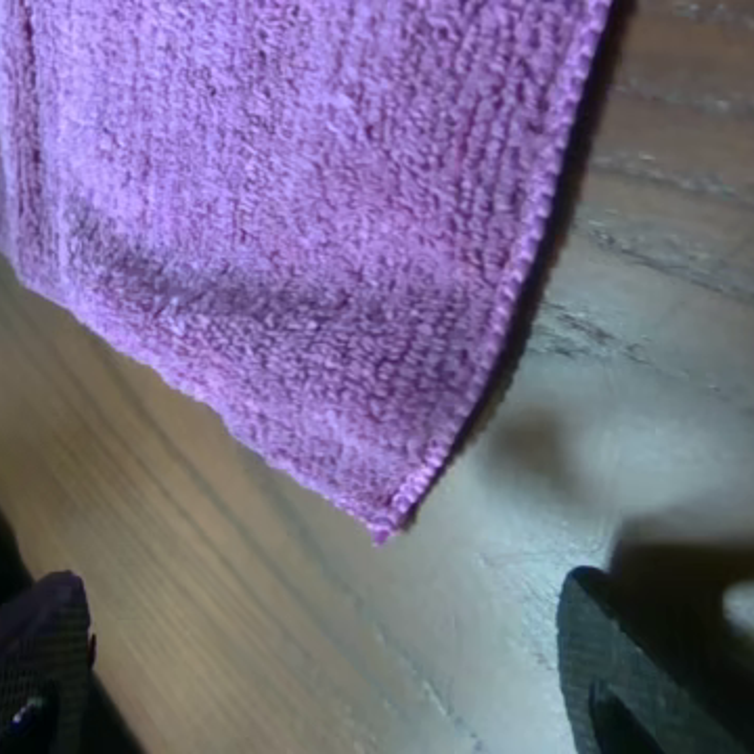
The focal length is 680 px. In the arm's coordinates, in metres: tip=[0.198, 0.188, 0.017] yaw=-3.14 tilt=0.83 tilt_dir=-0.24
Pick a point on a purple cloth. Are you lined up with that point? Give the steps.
Purple cloth: pixel (252, 170)
Spot straight below the gripper: (443, 551)
Error right in the picture ≈ -0.047 m
Error up in the picture ≈ 0.062 m
Picture right, in the arm's axes = (cos(yaw), sin(yaw)) = (cos(-3.14), sin(-3.14)) = (-1.000, -0.002)
Picture up, in the arm's axes = (-sin(yaw), cos(yaw)) = (0.002, -1.000)
Move = error right * picture right + error up * picture up = -0.047 * (-1.000, -0.002) + 0.062 * (0.002, -1.000) = (0.047, -0.062) m
New position = tip + move = (0.198, 0.188) + (0.047, -0.062) = (0.245, 0.126) m
Distance to move = sqrt(0.047^2 + (-0.062)^2) = 0.078 m
Lined up (within 0.02 m)? 0.078 >= 0.02, so no
